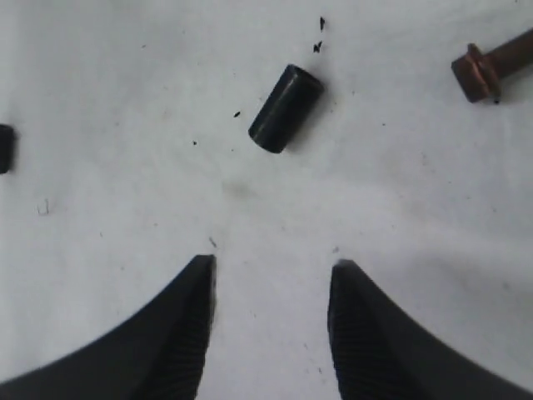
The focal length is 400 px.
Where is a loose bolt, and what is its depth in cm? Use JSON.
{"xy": [492, 62], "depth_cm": 14.5}
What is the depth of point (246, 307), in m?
0.210
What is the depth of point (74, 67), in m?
0.278
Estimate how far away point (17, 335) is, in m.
0.320
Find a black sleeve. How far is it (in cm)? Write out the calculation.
Pixel: (285, 109)
Edge pixels: (263, 148), (309, 73)
Span in the image = √((309 − 263)² + (148 − 73)²) = 88 px
True span ≈ 3.9 cm
Distance from the camera = focal length × true span / span in the image = 400 × 3.9 / 88 = 17.7 cm
